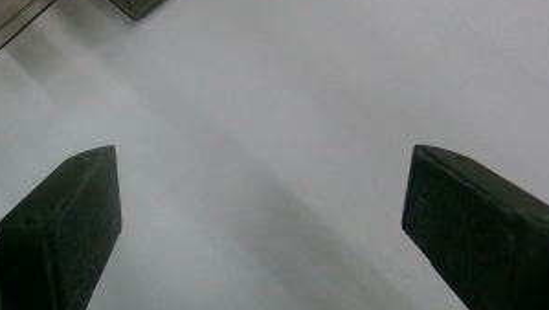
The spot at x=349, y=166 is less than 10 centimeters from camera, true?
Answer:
No.
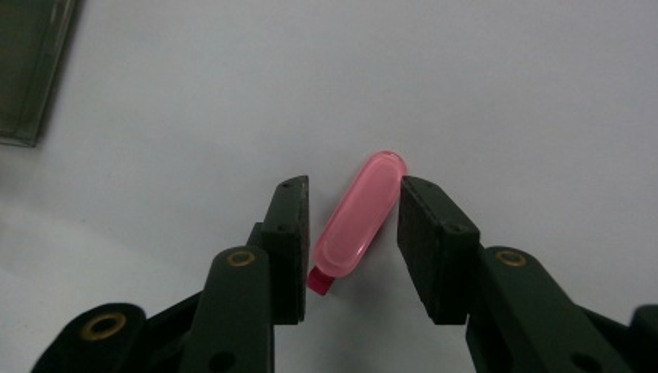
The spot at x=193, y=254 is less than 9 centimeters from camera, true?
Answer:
No.
